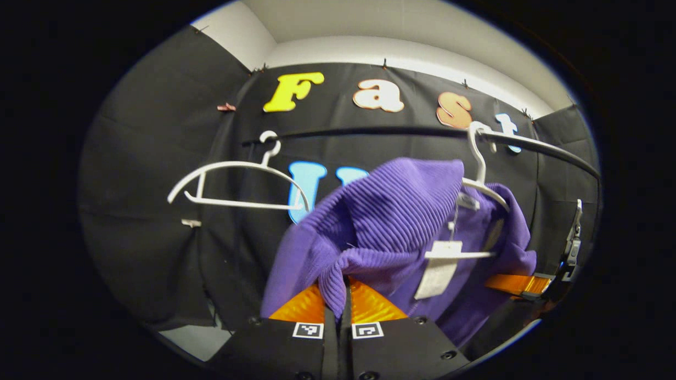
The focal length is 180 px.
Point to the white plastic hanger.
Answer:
(480,167)

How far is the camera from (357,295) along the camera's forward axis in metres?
0.103

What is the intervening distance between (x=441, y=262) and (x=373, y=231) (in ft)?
0.405

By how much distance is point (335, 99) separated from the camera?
759 millimetres

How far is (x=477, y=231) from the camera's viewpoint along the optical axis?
183 mm

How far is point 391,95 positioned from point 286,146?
1.922 feet

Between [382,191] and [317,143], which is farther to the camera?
[317,143]

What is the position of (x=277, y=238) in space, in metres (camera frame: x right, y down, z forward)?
(-0.263, 0.236, 0.701)

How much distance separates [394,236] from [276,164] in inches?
28.63

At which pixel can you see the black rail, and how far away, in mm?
(404, 131), 220 mm

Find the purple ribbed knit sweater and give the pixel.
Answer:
[393,214]

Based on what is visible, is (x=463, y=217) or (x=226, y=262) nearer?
(x=463, y=217)

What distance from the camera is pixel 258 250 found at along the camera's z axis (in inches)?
27.94

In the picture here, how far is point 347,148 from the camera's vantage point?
28.11 inches

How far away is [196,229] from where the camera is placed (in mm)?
656

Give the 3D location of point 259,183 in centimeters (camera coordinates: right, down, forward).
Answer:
(-36.3, -3.7, 75.9)

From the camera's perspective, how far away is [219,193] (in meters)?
0.739

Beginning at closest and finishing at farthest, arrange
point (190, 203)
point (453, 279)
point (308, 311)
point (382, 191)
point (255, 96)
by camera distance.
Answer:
point (308, 311) < point (382, 191) < point (453, 279) < point (190, 203) < point (255, 96)

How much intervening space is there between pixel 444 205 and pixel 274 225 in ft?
2.310

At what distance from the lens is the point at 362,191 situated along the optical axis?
0.141 m
